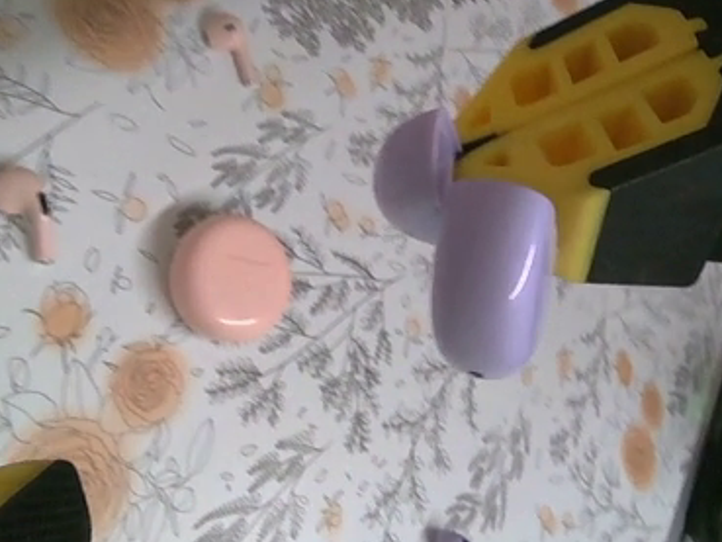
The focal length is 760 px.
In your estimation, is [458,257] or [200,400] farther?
[200,400]

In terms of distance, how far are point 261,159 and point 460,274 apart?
0.207 metres

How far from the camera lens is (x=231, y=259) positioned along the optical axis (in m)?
0.287

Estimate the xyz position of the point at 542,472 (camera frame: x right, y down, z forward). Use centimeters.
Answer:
(9.9, 10.9, 41.9)

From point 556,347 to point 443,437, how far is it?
0.113 metres

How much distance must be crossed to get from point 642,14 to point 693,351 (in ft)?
1.495

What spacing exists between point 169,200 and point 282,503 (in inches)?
4.98

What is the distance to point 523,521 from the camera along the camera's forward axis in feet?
1.312

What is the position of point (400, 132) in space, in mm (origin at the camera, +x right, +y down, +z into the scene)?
(8, -29, 157)

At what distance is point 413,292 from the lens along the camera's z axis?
0.378 metres

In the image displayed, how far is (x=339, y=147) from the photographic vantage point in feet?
1.192

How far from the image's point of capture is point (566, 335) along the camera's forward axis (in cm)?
45.9

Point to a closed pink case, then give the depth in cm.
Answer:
(229, 276), 28.5 cm

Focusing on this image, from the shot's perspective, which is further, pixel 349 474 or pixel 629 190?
pixel 349 474

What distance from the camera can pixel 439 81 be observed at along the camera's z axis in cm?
42.5

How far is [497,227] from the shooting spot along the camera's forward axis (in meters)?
0.136

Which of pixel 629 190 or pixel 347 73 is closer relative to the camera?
pixel 629 190

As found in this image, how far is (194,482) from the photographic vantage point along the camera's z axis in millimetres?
284
